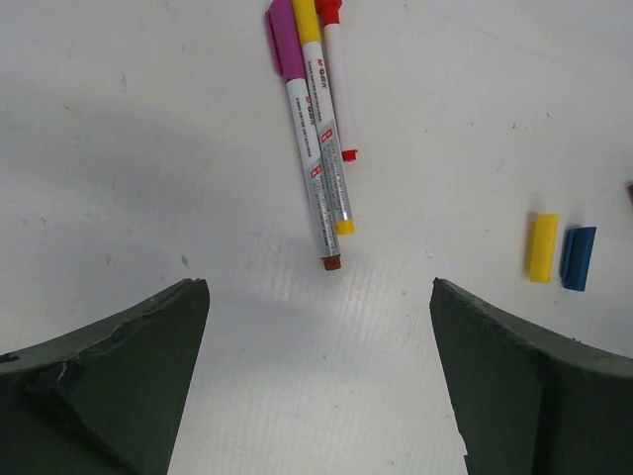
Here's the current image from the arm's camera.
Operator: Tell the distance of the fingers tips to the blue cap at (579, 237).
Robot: About 7.4 in.
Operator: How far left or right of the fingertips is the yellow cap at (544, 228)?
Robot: Right: 5.3 in.
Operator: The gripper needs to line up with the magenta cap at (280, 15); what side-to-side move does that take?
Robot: Left: 0.8 in.
